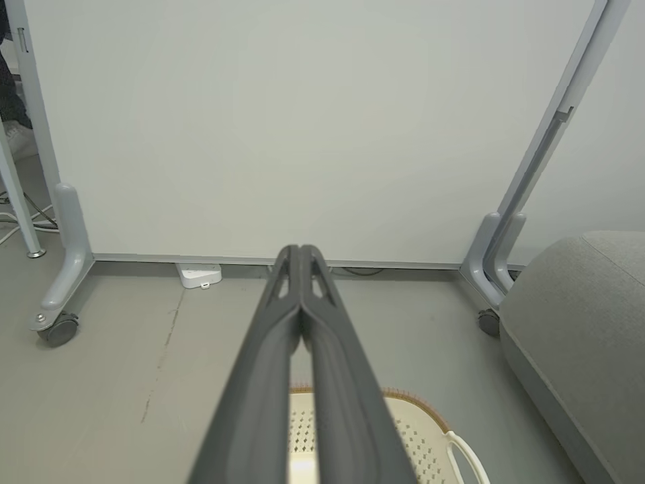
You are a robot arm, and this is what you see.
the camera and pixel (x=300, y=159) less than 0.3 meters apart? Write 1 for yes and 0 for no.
0
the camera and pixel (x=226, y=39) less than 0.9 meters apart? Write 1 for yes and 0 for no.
1
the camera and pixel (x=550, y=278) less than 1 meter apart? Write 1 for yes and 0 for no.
1
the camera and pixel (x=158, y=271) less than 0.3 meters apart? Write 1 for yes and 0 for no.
0
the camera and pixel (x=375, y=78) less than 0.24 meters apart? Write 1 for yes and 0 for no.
0
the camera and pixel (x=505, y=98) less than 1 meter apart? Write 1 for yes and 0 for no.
1
